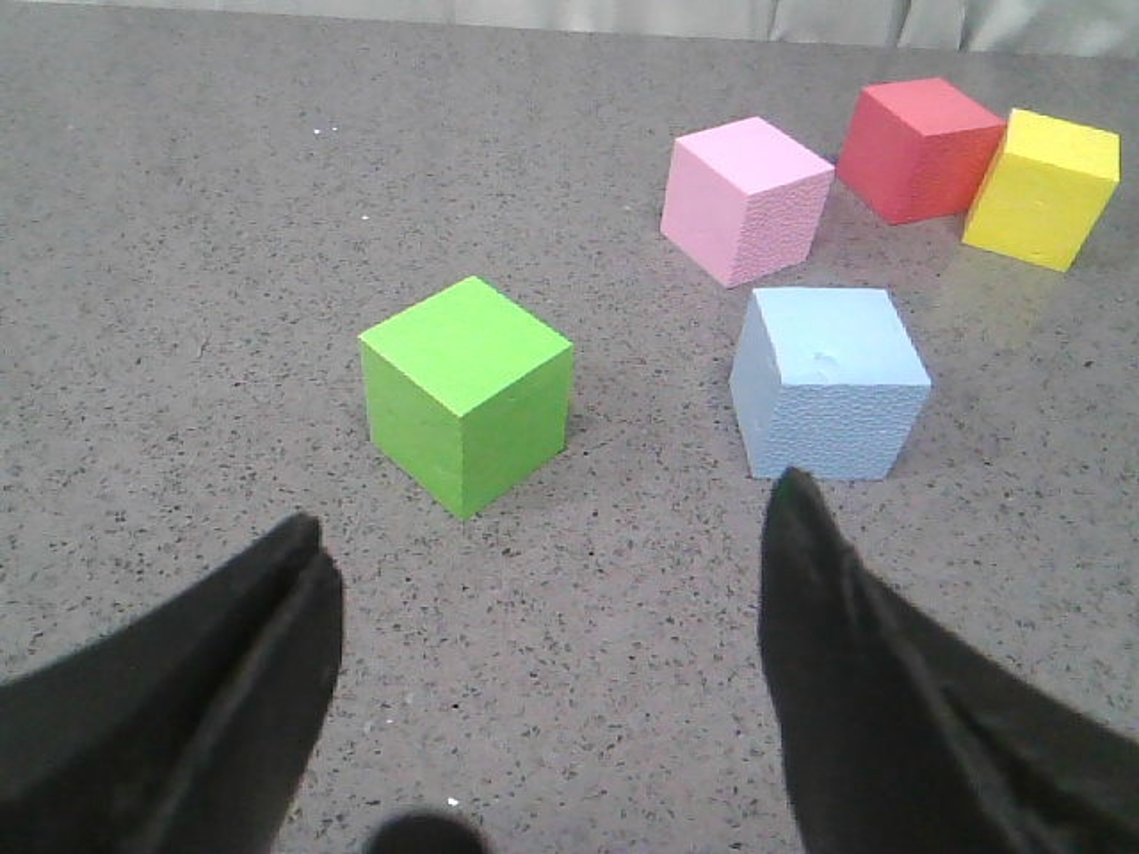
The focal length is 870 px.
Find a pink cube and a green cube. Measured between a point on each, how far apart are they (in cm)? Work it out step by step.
Pink cube: pixel (744, 194), depth ≈ 44.2 cm
Green cube: pixel (468, 378), depth ≈ 32.7 cm
Offset across the image ≈ 15.7 cm
Depth offset = 44.2 - 32.7 = 11.5 cm
Distance = √(offset across the image² + depth offset²) = √(15.7² + 11.5²) = 19.5 cm
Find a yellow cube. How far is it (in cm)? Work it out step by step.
Pixel: (1050, 182)
Edges: (1025, 259), (1066, 121)
Size in the image = √((1066 - 1025)² + (259 - 121)²) = 144 px
Actual size ≈ 8.2 cm
Distance from the camera = focal length × actual size / size in the image = 870 × 8.2 / 144 = 49.5 cm
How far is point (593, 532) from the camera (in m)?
0.356
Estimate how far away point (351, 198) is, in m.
0.522
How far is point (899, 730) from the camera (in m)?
0.082
